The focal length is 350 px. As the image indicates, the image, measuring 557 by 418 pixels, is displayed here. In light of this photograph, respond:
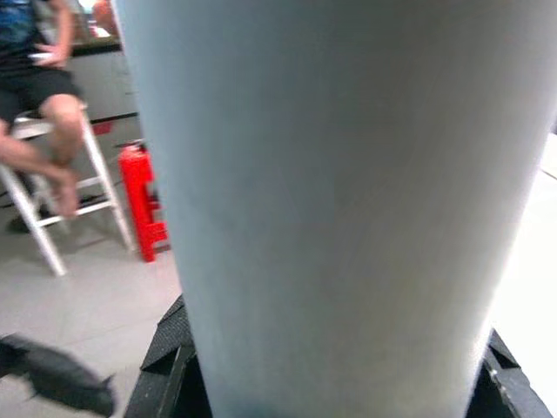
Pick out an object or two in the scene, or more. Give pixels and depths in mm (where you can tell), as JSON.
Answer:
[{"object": "person", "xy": [43, 78]}, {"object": "leg", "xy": [330, 199], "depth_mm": 43}]

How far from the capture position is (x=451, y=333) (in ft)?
0.175

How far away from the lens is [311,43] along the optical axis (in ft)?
0.121

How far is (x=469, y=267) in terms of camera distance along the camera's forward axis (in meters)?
0.049

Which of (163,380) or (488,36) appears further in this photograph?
(163,380)

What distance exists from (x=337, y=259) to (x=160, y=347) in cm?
4.3

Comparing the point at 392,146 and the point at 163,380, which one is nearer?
the point at 392,146

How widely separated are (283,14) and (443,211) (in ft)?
0.097

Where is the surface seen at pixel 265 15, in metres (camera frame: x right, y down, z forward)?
(-0.001, -0.020, 0.037)

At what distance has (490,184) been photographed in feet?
0.143

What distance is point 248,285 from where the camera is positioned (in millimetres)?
50

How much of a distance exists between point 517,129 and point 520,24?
1.1 centimetres

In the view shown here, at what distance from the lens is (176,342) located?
0.068 m

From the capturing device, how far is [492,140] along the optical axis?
0.041 m

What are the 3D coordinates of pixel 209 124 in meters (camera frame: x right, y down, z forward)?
(-0.009, -0.010, 0.043)

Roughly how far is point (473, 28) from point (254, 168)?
2.7cm

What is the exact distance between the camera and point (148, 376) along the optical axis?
63 millimetres
